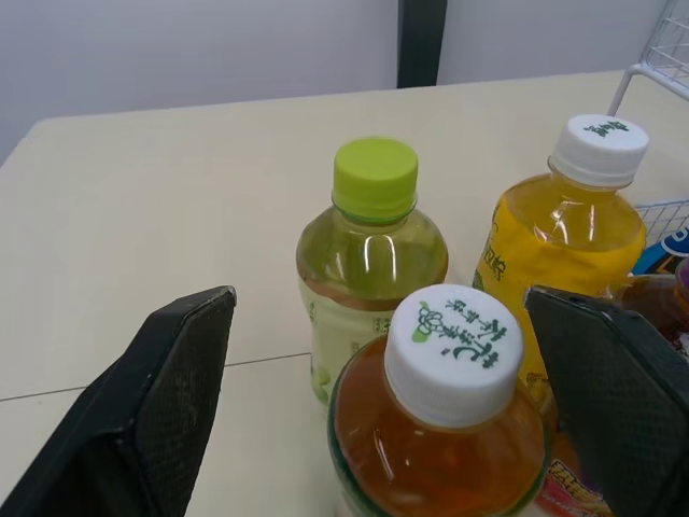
Query: How wide is the lime cap at x=377, y=167, so I know how far to open the claw?
(A) 0.6 inches (B) 0.3 inches (C) 1.1 inches (D) 0.2 inches
Result: (C) 1.1 inches
Query: Please determine how far apart the green-capped bottle at x=371, y=250 and the lime cap at x=377, y=167 are.
(A) 1.2 inches (B) 2.0 inches (C) 3.4 inches (D) 0.7 inches
Result: (A) 1.2 inches
